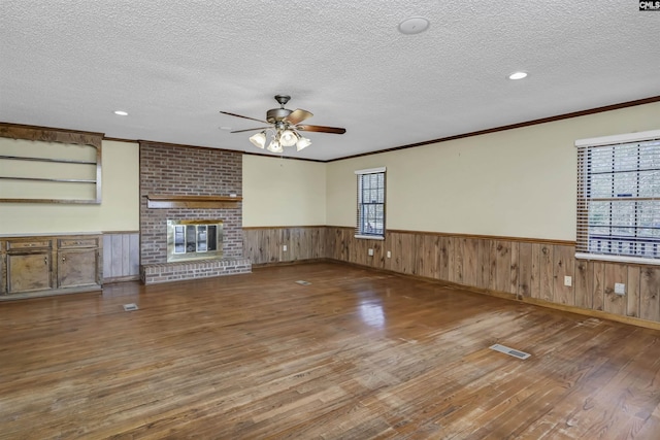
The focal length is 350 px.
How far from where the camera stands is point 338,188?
27.2 ft

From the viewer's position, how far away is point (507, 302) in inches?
191

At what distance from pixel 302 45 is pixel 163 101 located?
2.15 m

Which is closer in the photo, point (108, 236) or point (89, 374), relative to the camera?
point (89, 374)

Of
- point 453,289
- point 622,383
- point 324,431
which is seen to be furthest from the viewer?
point 453,289

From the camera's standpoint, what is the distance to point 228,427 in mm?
2047

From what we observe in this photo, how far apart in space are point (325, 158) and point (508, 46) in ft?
18.9

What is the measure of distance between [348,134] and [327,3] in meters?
3.58

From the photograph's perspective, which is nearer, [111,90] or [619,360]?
[619,360]

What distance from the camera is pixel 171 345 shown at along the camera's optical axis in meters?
3.24

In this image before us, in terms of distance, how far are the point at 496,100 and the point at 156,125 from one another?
4.52 m

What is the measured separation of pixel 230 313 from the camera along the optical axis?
4.24 meters

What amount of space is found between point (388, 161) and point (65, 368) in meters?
5.82

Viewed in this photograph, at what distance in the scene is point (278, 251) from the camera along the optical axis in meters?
7.93

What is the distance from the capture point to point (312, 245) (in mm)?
8461

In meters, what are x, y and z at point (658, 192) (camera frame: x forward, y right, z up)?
(3.75, 3.51, 0.30)

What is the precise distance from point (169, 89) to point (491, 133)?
439 cm

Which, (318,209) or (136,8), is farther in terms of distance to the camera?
(318,209)

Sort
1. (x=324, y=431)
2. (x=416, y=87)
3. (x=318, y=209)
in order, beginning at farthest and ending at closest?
(x=318, y=209) > (x=416, y=87) > (x=324, y=431)

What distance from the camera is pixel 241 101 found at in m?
3.88

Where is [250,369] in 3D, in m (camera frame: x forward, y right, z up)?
(2.78, -0.63, -1.19)

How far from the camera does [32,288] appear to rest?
4.89m

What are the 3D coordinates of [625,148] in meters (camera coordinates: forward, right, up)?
(3.97, 3.35, 0.81)
